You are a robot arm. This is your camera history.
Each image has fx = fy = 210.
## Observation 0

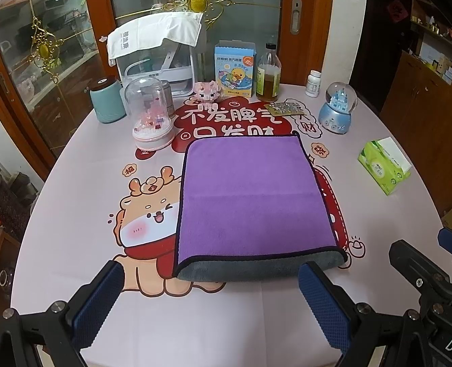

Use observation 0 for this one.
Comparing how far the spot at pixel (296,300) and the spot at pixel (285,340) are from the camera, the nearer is the spot at pixel (285,340).
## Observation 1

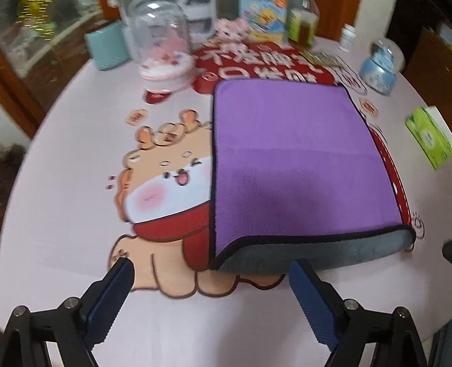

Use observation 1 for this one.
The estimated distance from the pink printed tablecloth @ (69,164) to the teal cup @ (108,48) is 32 cm.
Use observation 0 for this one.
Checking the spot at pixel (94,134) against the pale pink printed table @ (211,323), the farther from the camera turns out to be the spot at pixel (94,134).
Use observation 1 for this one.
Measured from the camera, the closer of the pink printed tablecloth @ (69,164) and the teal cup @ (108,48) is the pink printed tablecloth.
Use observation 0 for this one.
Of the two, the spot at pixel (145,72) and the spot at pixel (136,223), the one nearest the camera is the spot at pixel (136,223).
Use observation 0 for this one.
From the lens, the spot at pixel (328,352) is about 22 cm away.
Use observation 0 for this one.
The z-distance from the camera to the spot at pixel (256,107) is 62 cm.
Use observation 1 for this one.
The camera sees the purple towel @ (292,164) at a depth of 27 cm.
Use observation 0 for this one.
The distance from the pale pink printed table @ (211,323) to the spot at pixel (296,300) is 14 cm.
